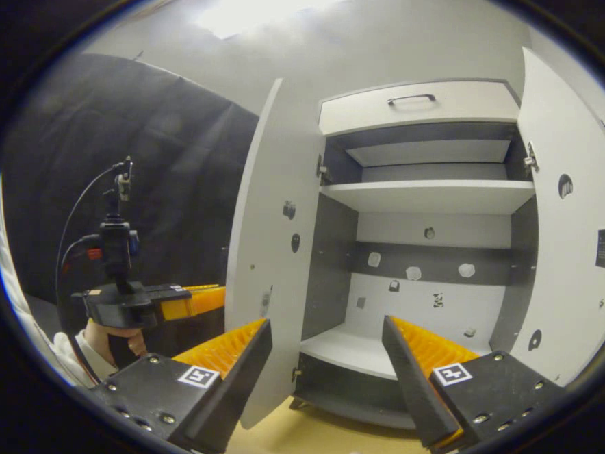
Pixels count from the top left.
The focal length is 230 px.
Which one's nearer, point <445, 348> or the drawer at <421, 107>?
a: point <445, 348> b: the drawer at <421, 107>
=> a
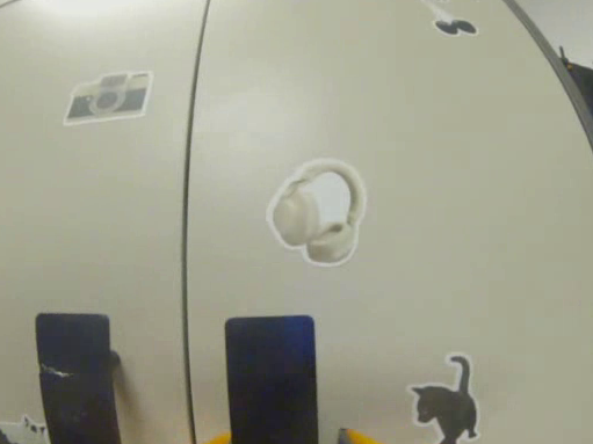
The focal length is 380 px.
Which one's nearer, the black cat sticker at <448, 408> or point <533, 264>?
a: point <533, 264> b: the black cat sticker at <448, 408>
=> b
